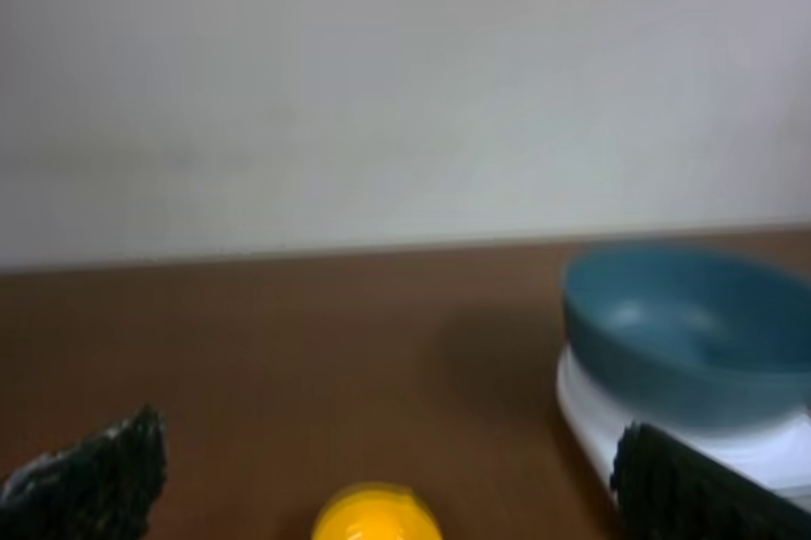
Question: Which way is the bowl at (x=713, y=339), left or right of the gripper jaws?
Answer: right

Question: The scale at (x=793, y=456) is on the left or the right of the end effector?
Answer: right

Question: Side of the yellow scoop with respect to the end effector: left or right?
Answer: left

Question: By how much should the gripper move forward to bring its tips level with the scale, in inches?
Answer: 5.8 inches

Question: vertical offset of the scale from the tool axis in the gripper frame, in inches?
Answer: down 6.3 inches

